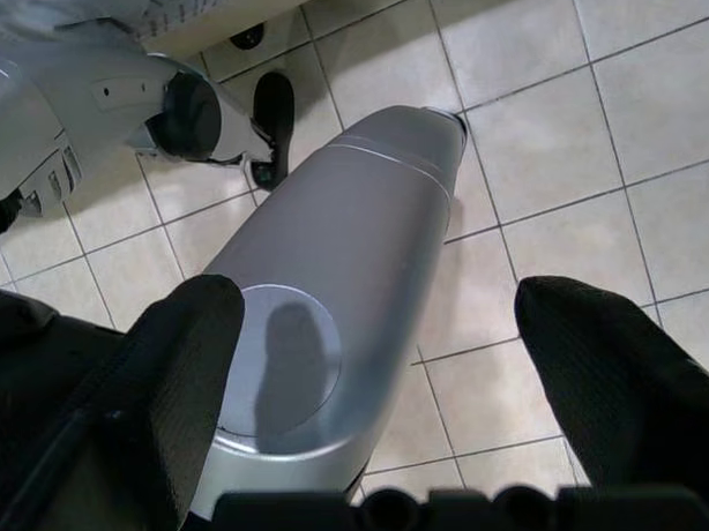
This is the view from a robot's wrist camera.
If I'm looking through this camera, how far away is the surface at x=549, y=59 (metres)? 0.610 m
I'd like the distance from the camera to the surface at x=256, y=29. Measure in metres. 0.651 m
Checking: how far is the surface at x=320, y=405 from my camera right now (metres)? 0.137 m
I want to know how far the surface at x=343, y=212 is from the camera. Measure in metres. 0.185 m
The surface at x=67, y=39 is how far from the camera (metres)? 0.318 m
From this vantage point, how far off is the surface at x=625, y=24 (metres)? 0.586 m
